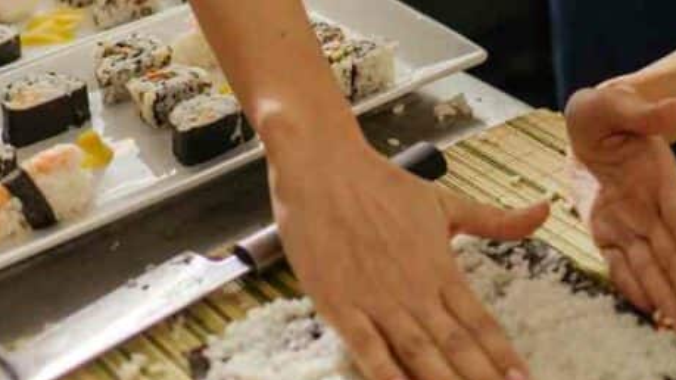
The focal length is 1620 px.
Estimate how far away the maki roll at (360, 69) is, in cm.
123.8
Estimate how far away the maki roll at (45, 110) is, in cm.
118.0
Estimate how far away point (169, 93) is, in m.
1.195
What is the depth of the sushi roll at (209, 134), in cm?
115.4
